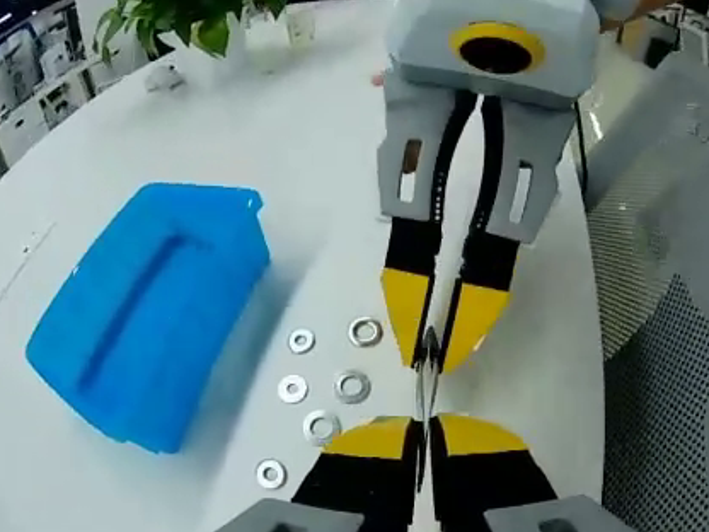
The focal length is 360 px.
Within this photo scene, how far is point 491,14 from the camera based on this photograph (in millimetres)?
73

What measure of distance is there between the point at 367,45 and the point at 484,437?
756mm

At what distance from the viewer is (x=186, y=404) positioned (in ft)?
0.57

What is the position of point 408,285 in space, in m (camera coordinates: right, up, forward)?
(0.023, -0.008, 0.151)

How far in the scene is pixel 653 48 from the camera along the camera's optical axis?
2693 millimetres

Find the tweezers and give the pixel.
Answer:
(425,387)

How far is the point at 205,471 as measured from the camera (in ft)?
0.52

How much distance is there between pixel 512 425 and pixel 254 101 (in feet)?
1.67

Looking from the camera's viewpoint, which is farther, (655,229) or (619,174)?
(619,174)

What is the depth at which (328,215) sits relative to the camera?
0.921 feet

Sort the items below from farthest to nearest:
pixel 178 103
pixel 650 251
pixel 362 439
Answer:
1. pixel 178 103
2. pixel 650 251
3. pixel 362 439

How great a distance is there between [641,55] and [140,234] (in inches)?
212.13

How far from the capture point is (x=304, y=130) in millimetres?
388

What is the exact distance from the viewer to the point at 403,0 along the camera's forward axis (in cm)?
8.3

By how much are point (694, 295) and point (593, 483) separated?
139 millimetres

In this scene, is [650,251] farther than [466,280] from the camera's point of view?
Yes

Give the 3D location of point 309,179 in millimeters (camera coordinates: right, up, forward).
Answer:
(-42, 77, 319)

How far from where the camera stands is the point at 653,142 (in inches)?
8.40
